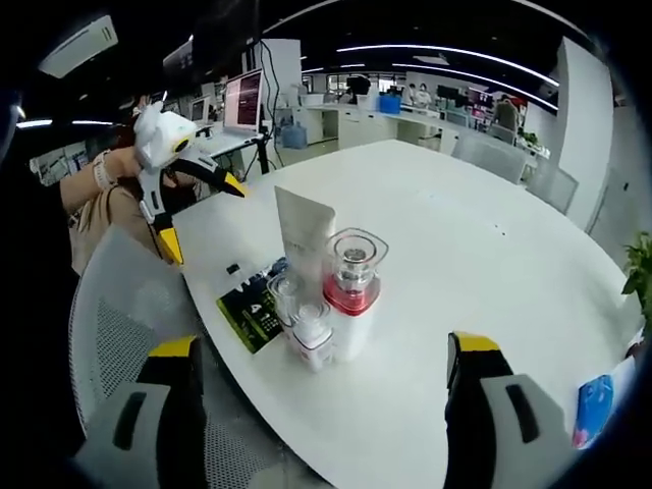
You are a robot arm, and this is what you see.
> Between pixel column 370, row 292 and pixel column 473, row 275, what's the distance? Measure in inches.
Roughly 11.1 in.
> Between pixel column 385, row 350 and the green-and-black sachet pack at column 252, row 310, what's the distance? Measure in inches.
Roughly 7.4 in.
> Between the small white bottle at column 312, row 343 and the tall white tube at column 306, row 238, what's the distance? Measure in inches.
Roughly 3.4 in.
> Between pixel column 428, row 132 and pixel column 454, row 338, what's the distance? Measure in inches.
Roughly 185.1 in.
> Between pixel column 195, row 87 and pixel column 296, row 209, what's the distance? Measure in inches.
Roughly 221.5 in.
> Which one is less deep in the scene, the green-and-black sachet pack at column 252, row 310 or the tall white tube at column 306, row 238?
That's the tall white tube.
